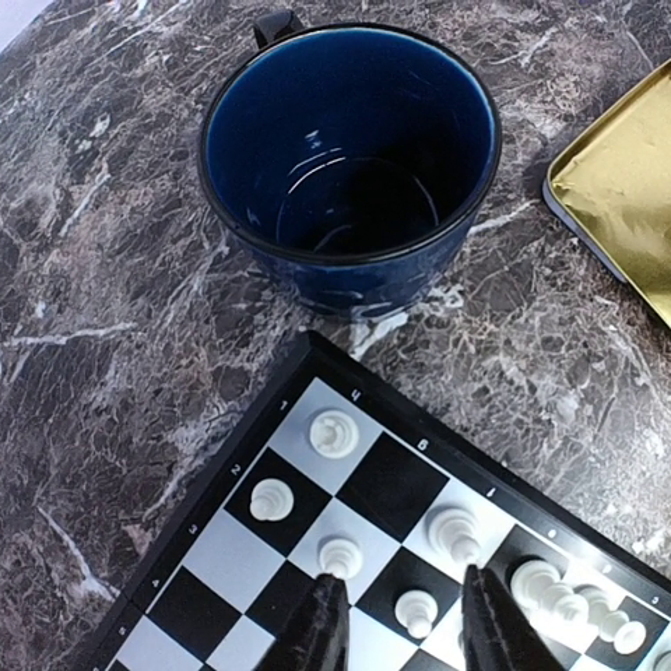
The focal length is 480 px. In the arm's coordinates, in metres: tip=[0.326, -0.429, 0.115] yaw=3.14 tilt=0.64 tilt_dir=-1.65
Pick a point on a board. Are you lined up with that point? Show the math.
Board: pixel (221, 579)
Spot straight below the gripper: (393, 528)
Error right in the picture ≈ -0.069 m
Error up in the picture ≈ -0.023 m
Picture right, in the arm's axes = (cos(yaw), sin(yaw)) = (cos(3.14), sin(3.14)) = (-1.000, 0.002)
Picture up, in the arm's axes = (-sin(yaw), cos(yaw)) = (-0.002, -1.000)
Move = error right * picture right + error up * picture up = -0.069 * (-1.000, 0.002) + (-0.023) * (-0.002, -1.000) = (0.069, 0.023) m
Target = tip + move = (0.326, -0.429) + (0.069, 0.023) = (0.395, -0.406) m
Distance to move = sqrt(0.069^2 + 0.023^2) = 0.073 m
Lined up (within 0.02 m)? 0.073 >= 0.02, so no
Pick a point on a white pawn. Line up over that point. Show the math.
White pawn: pixel (417, 607)
Spot straight below the gripper: (393, 528)
Error right in the picture ≈ 0.008 m
Error up in the picture ≈ -0.031 m
Picture right, in the arm's axes = (cos(yaw), sin(yaw)) = (cos(3.14), sin(3.14)) = (-1.000, 0.002)
Picture up, in the arm's axes = (-sin(yaw), cos(yaw)) = (-0.002, -1.000)
Move = error right * picture right + error up * picture up = 0.008 * (-1.000, 0.002) + (-0.031) * (-0.002, -1.000) = (-0.008, 0.031) m
Target = tip + move = (0.326, -0.429) + (-0.008, 0.031) = (0.318, -0.398) m
Distance to move = sqrt((-0.008)^2 + 0.031^2) = 0.032 m
Lined up already (within 0.02 m)? 0.032 >= 0.02, so no
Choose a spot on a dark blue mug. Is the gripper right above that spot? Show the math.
Dark blue mug: pixel (348, 157)
Spot straight below the gripper: (393, 528)
Error right in the picture ≈ -0.018 m
Error up in the picture ≈ 0.157 m
Picture right, in the arm's axes = (cos(yaw), sin(yaw)) = (cos(3.14), sin(3.14)) = (-1.000, 0.002)
Picture up, in the arm's axes = (-sin(yaw), cos(yaw)) = (-0.002, -1.000)
Move = error right * picture right + error up * picture up = -0.018 * (-1.000, 0.002) + 0.157 * (-0.002, -1.000) = (0.018, -0.157) m
Target = tip + move = (0.326, -0.429) + (0.018, -0.157) = (0.344, -0.586) m
Distance to move = sqrt(0.018^2 + (-0.157)^2) = 0.158 m
Lined up (within 0.02 m)? 0.158 >= 0.02, so no
